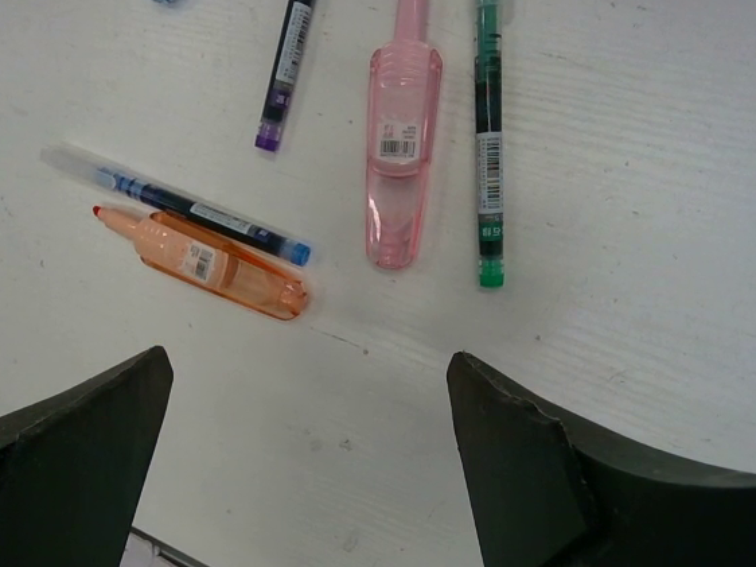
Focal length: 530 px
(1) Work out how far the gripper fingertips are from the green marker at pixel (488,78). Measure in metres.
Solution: 0.124 m
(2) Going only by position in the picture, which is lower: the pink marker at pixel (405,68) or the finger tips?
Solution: the finger tips
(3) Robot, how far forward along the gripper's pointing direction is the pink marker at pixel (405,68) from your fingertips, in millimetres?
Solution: 109 mm
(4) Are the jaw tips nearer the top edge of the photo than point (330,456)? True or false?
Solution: true
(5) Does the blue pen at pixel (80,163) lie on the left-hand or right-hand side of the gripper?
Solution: left
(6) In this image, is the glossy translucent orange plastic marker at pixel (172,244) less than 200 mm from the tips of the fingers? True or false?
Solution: true
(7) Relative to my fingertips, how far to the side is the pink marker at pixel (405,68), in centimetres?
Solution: right by 3.3 cm
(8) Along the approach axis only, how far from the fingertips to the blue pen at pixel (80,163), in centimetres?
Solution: 13.9 cm
